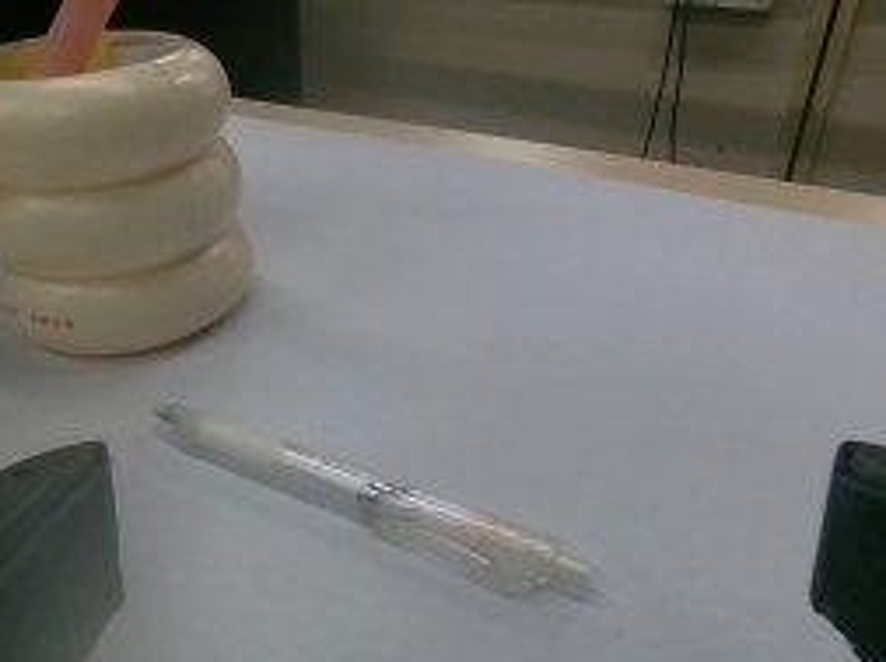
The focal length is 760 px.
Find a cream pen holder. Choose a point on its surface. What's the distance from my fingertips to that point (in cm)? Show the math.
Where the fingertips would meet: pixel (454, 463), depth ≈ 11.2 cm
Cream pen holder: pixel (89, 152), depth ≈ 23.6 cm
Forward = object depth − fingertip depth = 23.6 − 11.2 = 12.4 cm
Right of the fingertips ≈ -10.4 cm
Down from the fingertips ≈ -9.0 cm
Total distance = √(forward² + right² + down²) = √(12.4² + (-10.4)² + (-9.0)²) = 18.5 cm
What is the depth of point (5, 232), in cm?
25.0
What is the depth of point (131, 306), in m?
0.268
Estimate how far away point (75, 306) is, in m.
0.264
